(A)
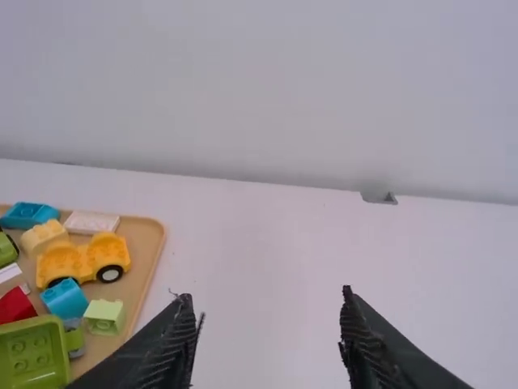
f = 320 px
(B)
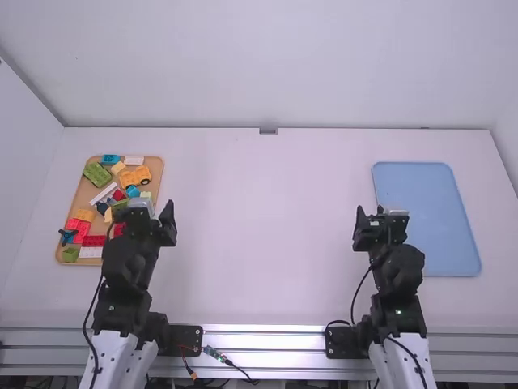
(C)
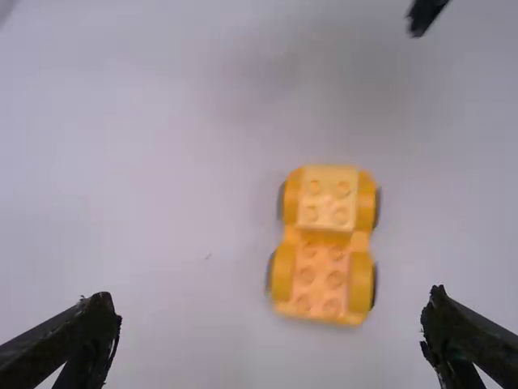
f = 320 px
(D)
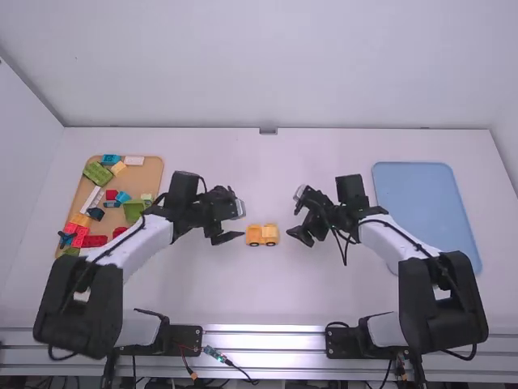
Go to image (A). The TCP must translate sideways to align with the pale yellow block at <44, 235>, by 10.8 inches left.
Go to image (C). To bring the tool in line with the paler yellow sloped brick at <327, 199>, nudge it right.
